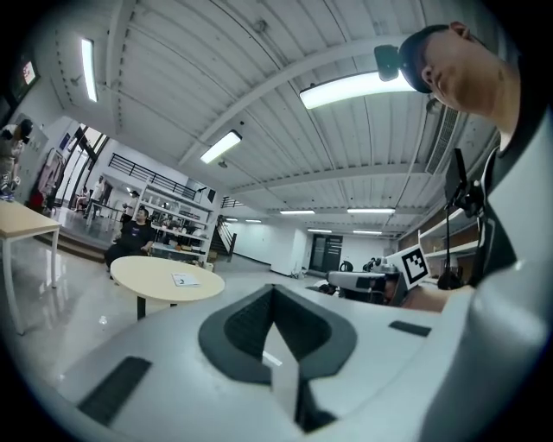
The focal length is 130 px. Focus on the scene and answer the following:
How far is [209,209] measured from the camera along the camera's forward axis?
3306 mm

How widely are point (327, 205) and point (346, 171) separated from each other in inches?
77.84

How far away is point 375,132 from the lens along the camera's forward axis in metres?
1.295

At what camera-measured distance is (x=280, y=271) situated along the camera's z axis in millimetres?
5423

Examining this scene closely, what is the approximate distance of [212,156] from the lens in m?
2.058

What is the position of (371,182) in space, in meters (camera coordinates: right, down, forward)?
(2.081, -0.817, 2.348)

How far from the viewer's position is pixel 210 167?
10.390ft

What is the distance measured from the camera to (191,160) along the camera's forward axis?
9.357 ft

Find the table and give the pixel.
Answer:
(148,275)

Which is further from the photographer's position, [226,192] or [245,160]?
[226,192]

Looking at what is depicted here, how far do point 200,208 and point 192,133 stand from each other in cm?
201.6

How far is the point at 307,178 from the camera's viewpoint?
264.1 centimetres

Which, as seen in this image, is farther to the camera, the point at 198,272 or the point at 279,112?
the point at 279,112

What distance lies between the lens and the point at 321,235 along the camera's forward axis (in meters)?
6.308

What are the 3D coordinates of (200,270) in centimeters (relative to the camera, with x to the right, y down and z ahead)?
(-82.2, 56.0, 129.2)

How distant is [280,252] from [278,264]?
0.541 metres

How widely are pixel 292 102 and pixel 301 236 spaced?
5154mm

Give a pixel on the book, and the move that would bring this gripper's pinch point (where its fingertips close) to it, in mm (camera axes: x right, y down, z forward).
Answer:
(183, 279), offset (-725, 411, 746)

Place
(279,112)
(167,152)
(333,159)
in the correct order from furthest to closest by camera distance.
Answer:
(167,152) > (333,159) > (279,112)
